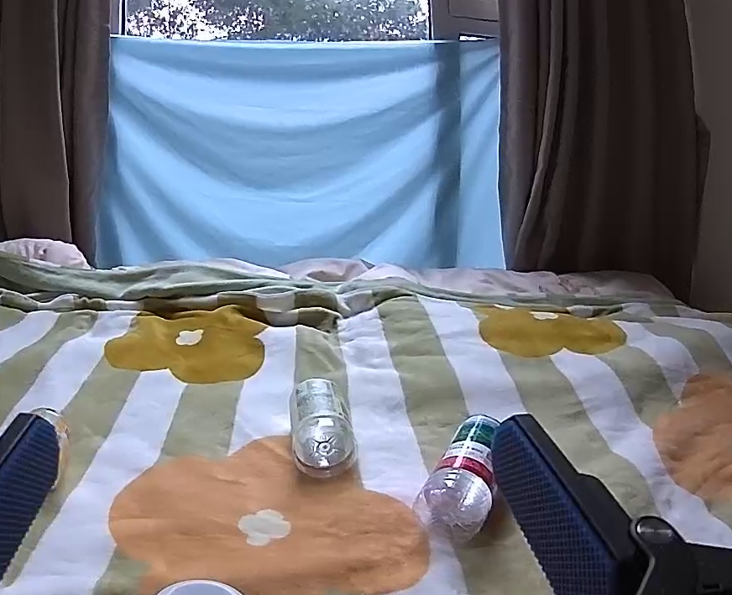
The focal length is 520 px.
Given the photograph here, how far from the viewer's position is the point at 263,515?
41.5cm

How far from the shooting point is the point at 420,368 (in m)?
0.668

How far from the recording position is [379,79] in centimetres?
123.2

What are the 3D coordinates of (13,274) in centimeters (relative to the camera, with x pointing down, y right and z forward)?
(-3.6, -63.6, 78.3)

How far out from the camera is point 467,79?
1265 millimetres

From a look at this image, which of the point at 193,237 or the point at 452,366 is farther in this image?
the point at 193,237

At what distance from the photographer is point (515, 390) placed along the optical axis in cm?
61.3

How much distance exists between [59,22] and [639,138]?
1430 mm

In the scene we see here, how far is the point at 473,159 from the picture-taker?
132.0cm

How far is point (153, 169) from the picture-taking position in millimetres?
1193

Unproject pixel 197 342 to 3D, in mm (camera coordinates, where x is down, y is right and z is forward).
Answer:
(67, -241, 717)

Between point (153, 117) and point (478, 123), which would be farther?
point (478, 123)

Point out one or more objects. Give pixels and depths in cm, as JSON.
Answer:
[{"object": "curtains", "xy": [2, 19], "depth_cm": 85.1}, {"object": "blanket", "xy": [271, 507], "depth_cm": 42.8}]

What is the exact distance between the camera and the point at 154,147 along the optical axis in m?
1.175

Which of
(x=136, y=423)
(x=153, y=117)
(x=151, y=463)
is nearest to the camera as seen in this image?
(x=151, y=463)

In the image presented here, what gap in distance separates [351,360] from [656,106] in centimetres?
104.2

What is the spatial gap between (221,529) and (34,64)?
1.084 m

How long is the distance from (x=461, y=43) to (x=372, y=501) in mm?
1181
